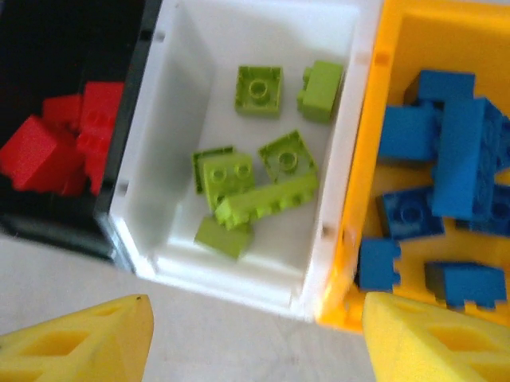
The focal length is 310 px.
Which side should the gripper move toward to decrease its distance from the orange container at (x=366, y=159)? right
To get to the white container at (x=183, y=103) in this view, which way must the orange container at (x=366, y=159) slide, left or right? left
